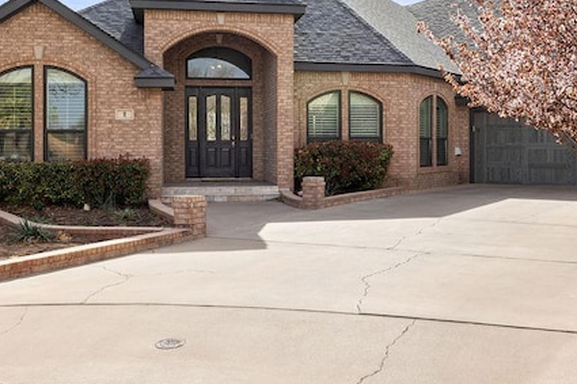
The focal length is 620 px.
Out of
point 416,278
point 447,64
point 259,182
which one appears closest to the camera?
point 416,278

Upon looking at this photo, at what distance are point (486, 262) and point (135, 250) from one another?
16.2 feet

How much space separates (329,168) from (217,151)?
3.52 meters

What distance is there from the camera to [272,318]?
5683mm

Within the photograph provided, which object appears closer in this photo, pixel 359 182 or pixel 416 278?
pixel 416 278

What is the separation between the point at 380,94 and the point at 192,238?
30.5 feet

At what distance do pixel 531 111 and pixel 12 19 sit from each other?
1217cm

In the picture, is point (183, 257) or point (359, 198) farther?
point (359, 198)

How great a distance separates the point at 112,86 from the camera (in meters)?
14.2

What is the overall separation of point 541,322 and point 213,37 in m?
13.3

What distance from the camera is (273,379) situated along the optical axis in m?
4.32

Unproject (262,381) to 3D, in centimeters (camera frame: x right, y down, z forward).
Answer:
(-17, 129, 428)

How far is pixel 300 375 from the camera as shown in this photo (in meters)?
4.39

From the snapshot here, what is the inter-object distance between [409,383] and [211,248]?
5427 millimetres

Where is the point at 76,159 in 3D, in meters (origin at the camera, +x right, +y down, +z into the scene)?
(-4.79, -0.75, 14.16)

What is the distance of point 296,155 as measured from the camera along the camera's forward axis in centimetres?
1609

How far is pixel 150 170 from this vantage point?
13954mm

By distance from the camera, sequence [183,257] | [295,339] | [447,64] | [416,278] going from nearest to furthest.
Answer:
[295,339] → [416,278] → [183,257] → [447,64]

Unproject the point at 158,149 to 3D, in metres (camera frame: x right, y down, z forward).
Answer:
(-3.02, -0.99, 14.40)

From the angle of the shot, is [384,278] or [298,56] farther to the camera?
[298,56]

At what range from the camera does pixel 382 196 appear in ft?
53.0

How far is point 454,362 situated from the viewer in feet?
14.9

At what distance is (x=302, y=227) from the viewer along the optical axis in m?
11.2
